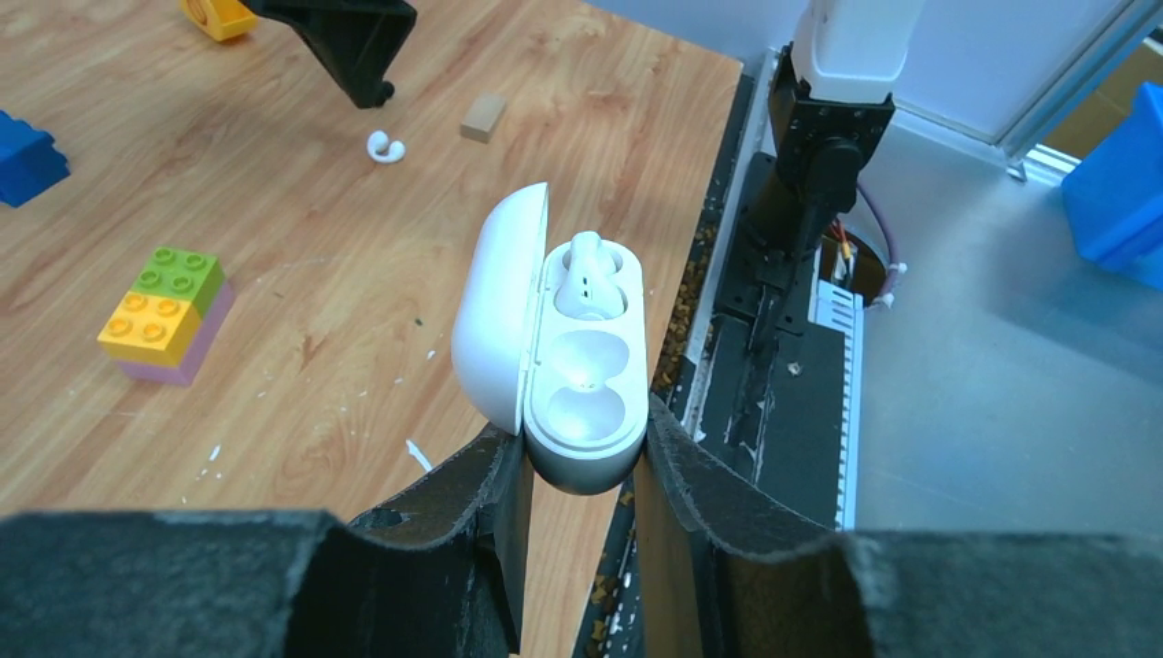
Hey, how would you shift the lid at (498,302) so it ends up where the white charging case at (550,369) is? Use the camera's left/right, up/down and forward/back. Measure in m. 0.009m to the right, 0.013m down, 0.010m forward
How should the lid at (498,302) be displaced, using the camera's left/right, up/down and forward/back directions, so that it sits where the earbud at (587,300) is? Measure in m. 0.016m to the right, 0.001m up, 0.021m forward
